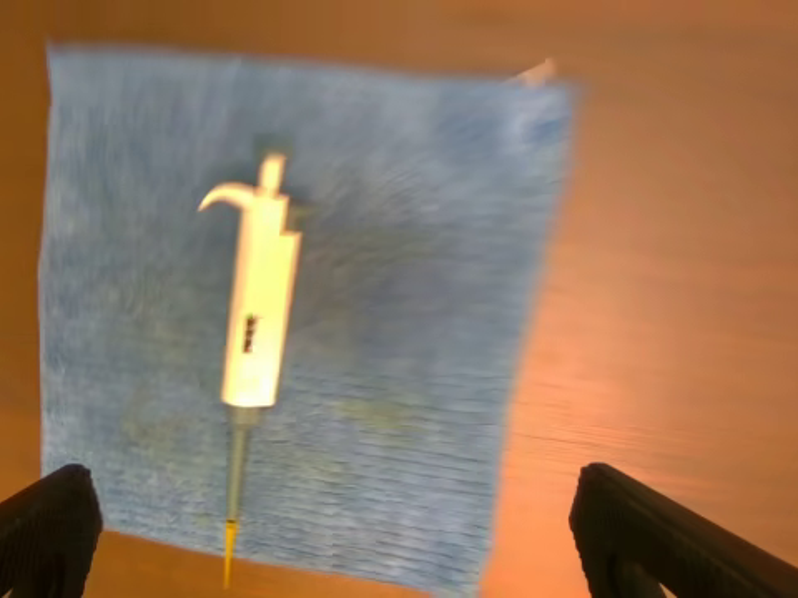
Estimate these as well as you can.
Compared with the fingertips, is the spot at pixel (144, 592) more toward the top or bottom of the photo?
The spot at pixel (144, 592) is nearer the bottom of the photo than the fingertips.

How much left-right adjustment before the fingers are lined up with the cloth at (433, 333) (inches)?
For the cloth at (433, 333): 2.0 in to the right.

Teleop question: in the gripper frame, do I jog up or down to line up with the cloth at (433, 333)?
In the gripper's own frame, pointing straight at the cloth at (433, 333) requires the gripper to move down.

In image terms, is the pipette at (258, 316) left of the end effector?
Yes.

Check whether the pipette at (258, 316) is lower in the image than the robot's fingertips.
No.

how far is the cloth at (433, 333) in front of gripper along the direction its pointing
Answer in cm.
20.5 cm along the approach axis.

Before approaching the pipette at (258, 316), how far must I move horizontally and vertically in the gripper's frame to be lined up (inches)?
The sideways and vertical offset from the gripper's axis to the pipette at (258, 316) is 1.8 in to the left and 2.6 in down.

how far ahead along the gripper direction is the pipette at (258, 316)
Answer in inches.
Looks like 7.5 in.

